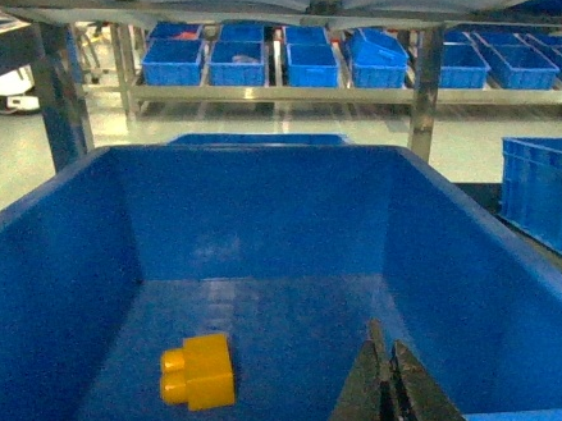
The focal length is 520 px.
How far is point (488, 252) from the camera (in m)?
0.356
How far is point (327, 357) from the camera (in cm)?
50.8
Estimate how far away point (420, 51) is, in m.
0.951
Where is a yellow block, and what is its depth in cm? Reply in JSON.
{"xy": [199, 374], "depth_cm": 42.4}
